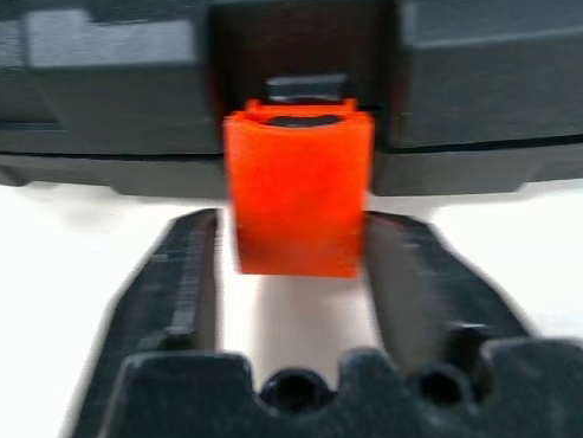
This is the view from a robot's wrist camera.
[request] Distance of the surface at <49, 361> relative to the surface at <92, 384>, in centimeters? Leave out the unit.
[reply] 7.7
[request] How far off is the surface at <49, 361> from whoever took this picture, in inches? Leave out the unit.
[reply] 4.9
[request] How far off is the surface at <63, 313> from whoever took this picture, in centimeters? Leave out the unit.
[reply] 13.1
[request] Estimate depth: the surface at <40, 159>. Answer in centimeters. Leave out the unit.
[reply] 12.3
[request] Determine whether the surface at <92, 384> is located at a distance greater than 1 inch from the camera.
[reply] yes
